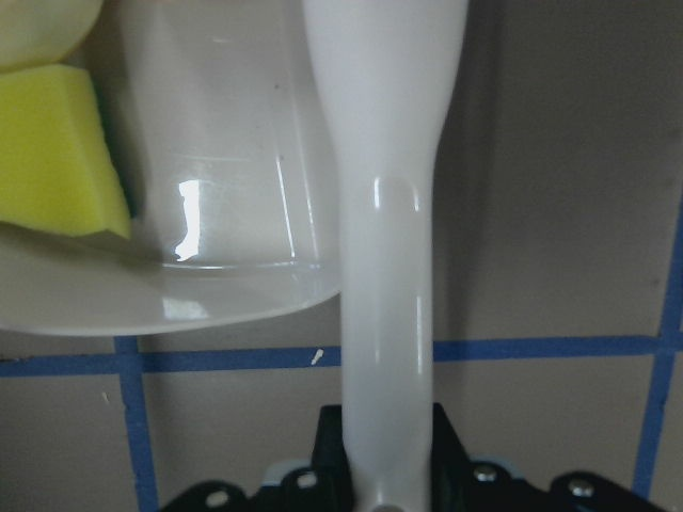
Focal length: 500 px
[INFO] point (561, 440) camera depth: 9.2 in
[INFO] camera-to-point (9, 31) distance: 6.4 in
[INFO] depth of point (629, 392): 9.0 in
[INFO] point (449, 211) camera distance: 8.0 in
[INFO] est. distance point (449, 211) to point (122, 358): 6.1 in
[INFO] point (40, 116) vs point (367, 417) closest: point (367, 417)
